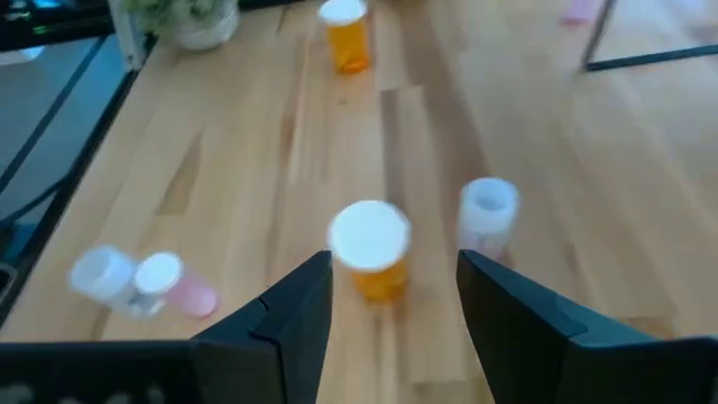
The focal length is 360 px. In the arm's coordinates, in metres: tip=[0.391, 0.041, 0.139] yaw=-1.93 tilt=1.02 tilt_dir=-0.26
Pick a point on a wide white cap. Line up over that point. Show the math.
Wide white cap: at (368, 249)
Spot straight below the gripper: (421, 374)
Offset right in the picture ~ -0.022 m
Offset up in the picture ~ 0.052 m
Picture right, in the arm's axes = (cos(yaw), sin(yaw)) = (cos(-1.93), sin(-1.93)) = (-0.352, -0.936)
Picture up, in the arm's axes = (-sin(yaw), cos(yaw)) = (0.936, -0.352)
Move = offset right * picture right + offset up * picture up = -0.022 * (-0.352, -0.936) + 0.052 * (0.936, -0.352) = (0.056, 0.002) m
Target = tip + move = (0.391, 0.041) + (0.056, 0.002) = (0.447, 0.043) m
Length of the move = sqrt(0.056**2 + 0.002**2) = 0.056 m
Lined up already (within 0.02 m)? 0.056 >= 0.02, so no
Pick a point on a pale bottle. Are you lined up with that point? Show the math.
Pale bottle: at (487, 213)
Spot straight below the gripper: (421, 374)
Offset right in the picture ~ 0.048 m
Offset up in the picture ~ 0.072 m
Picture right, in the arm's axes = (cos(yaw), sin(yaw)) = (cos(-1.93), sin(-1.93)) = (-0.352, -0.936)
Picture up, in the arm's axes = (-sin(yaw), cos(yaw)) = (0.936, -0.352)
Move = offset right * picture right + offset up * picture up = 0.048 * (-0.352, -0.936) + 0.072 * (0.936, -0.352) = (0.050, -0.070) m
Target = tip + move = (0.391, 0.041) + (0.050, -0.070) = (0.441, -0.029) m
Length of the move = sqrt(0.050**2 + (-0.070)**2) = 0.086 m
Lined up (within 0.02 m)? 0.086 >= 0.02, so no
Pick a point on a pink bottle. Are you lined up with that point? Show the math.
Pink bottle: at (169, 284)
Spot straight below the gripper: (421, 374)
Offset right in the picture ~ -0.146 m
Offset up in the picture ~ 0.042 m
Picture right, in the arm's axes = (cos(yaw), sin(yaw)) = (cos(-1.93), sin(-1.93)) = (-0.352, -0.936)
Picture up, in the arm's axes = (-sin(yaw), cos(yaw)) = (0.936, -0.352)
Move = offset right * picture right + offset up * picture up = -0.146 * (-0.352, -0.936) + 0.042 * (0.936, -0.352) = (0.091, 0.122) m
Target = tip + move = (0.391, 0.041) + (0.091, 0.122) = (0.482, 0.163) m
Length of the move = sqrt(0.091**2 + 0.122**2) = 0.152 m
Lined up (within 0.02 m)? 0.152 >= 0.02, so no
